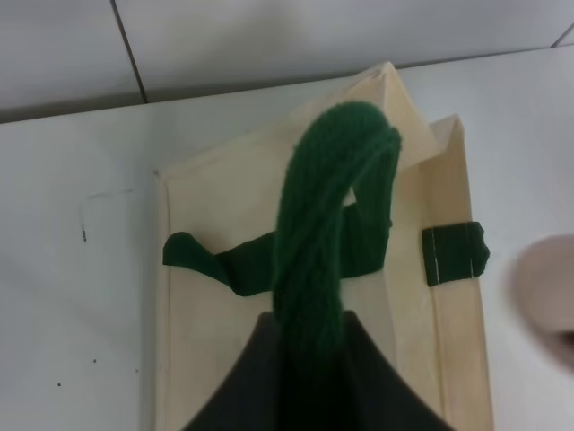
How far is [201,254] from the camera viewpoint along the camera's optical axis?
450 mm

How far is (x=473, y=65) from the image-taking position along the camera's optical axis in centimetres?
53.5

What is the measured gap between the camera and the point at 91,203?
467 mm

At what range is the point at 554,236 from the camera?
50.0 centimetres

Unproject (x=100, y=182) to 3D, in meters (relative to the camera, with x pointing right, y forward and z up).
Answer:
(-0.165, 0.472, 0.031)

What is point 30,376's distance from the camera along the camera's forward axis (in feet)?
1.407

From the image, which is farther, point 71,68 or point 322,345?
point 71,68

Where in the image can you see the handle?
[328, 234]

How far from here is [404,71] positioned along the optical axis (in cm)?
52.7

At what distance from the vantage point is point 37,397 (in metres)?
0.425

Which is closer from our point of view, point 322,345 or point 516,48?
point 322,345

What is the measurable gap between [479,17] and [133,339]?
405mm

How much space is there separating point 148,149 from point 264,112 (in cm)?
11.0

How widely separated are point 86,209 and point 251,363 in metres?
0.415

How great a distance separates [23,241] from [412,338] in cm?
33.2

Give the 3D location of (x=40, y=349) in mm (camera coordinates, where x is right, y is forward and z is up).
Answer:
(-199, 434, -103)

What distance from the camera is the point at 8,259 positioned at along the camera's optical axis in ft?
1.474
